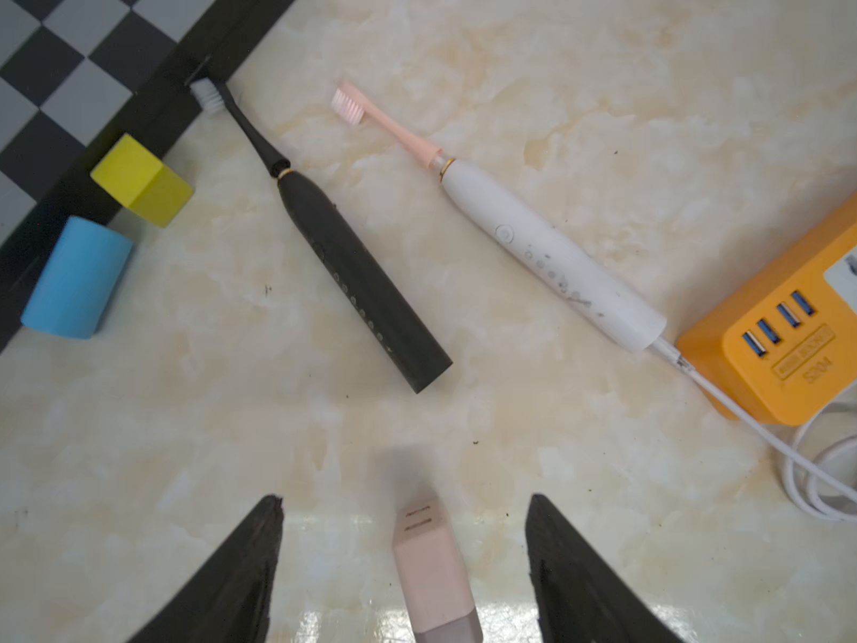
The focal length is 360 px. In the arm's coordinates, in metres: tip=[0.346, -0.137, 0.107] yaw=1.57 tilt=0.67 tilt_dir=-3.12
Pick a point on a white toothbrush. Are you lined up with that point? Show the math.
White toothbrush: pixel (552, 261)
Spot straight below the gripper: (408, 455)
Error right in the picture: about 0.074 m
Error up in the picture: about 0.092 m
Picture right, in the arm's axes = (cos(yaw), sin(yaw)) = (cos(1.57), sin(1.57)) = (0.001, 1.000)
Picture up, in the arm's axes = (-sin(yaw), cos(yaw)) = (-1.000, 0.001)
Move = error right * picture right + error up * picture up = 0.074 * (0.001, 1.000) + 0.092 * (-1.000, 0.001) = (-0.092, 0.074) m
Target = tip + move = (0.346, -0.137) + (-0.092, 0.074) = (0.254, -0.063) m
Distance to move = sqrt((-0.092)^2 + 0.074^2) = 0.118 m
Lined up (within 0.02 m)? 0.118 >= 0.02, so no
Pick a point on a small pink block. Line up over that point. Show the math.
Small pink block: pixel (433, 561)
Spot straight below the gripper: (408, 455)
Error right in the picture: about 0.010 m
Error up in the picture: about -0.033 m
Picture right, in the arm's axes = (cos(yaw), sin(yaw)) = (cos(1.57), sin(1.57)) = (0.001, 1.000)
Picture up, in the arm's axes = (-sin(yaw), cos(yaw)) = (-1.000, 0.001)
Move = error right * picture right + error up * picture up = 0.010 * (0.001, 1.000) + (-0.033) * (-1.000, 0.001) = (0.033, 0.010) m
Target = tip + move = (0.346, -0.137) + (0.033, 0.010) = (0.379, -0.127) m
Distance to move = sqrt(0.033^2 + 0.010^2) = 0.034 m
Already lined up (within 0.02 m)? 0.034 >= 0.02, so no
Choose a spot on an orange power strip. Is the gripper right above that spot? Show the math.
Orange power strip: pixel (808, 355)
Spot straight below the gripper: (408, 455)
Error right in the picture: about 0.183 m
Error up in the picture: about 0.046 m
Picture right, in the arm's axes = (cos(yaw), sin(yaw)) = (cos(1.57), sin(1.57)) = (0.001, 1.000)
Picture up, in the arm's axes = (-sin(yaw), cos(yaw)) = (-1.000, 0.001)
Move = error right * picture right + error up * picture up = 0.183 * (0.001, 1.000) + 0.046 * (-1.000, 0.001) = (-0.046, 0.183) m
Target = tip + move = (0.346, -0.137) + (-0.046, 0.183) = (0.300, 0.046) m
Distance to move = sqrt((-0.046)^2 + 0.183^2) = 0.189 m
Lined up (within 0.02 m)? 0.189 >= 0.02, so no
